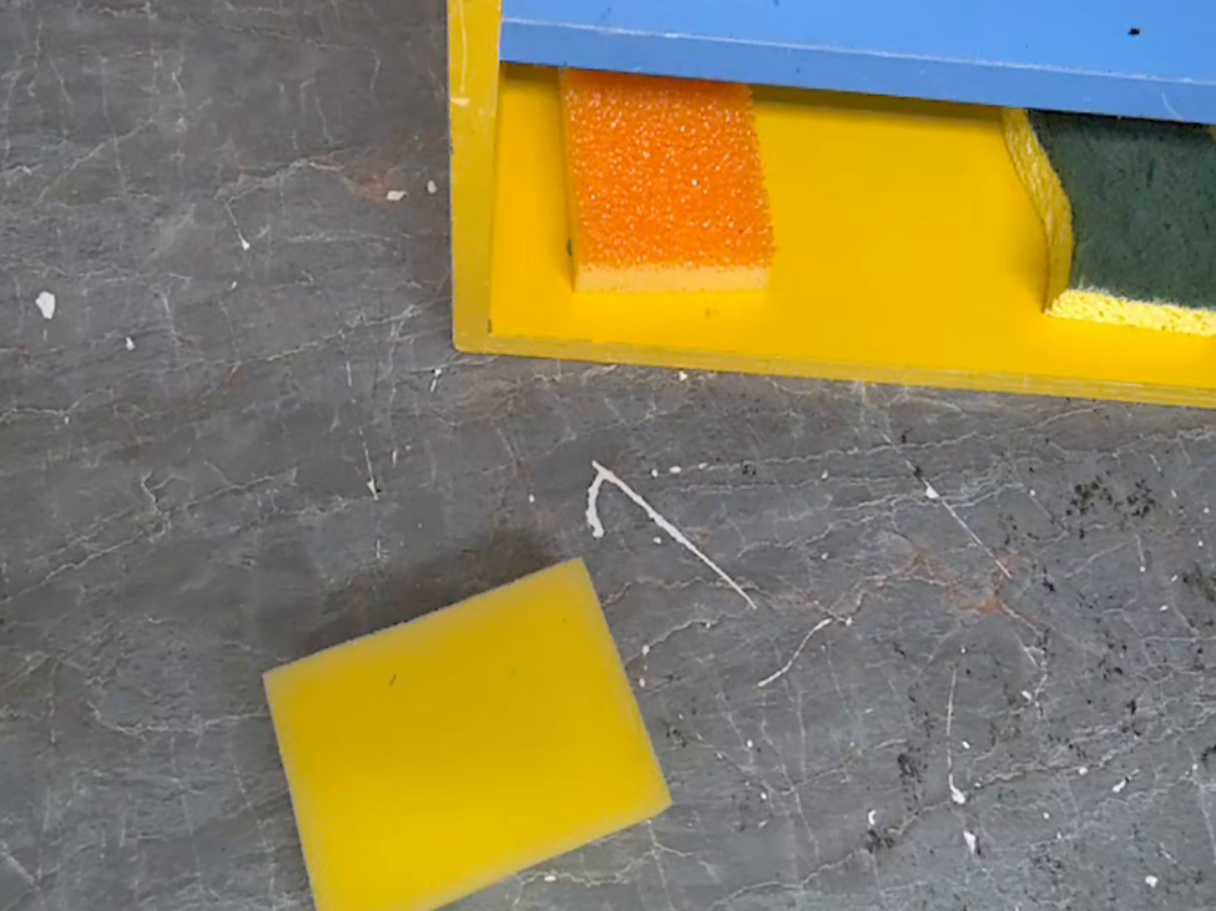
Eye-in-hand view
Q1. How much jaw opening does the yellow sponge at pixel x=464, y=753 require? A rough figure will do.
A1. Around 10 cm.

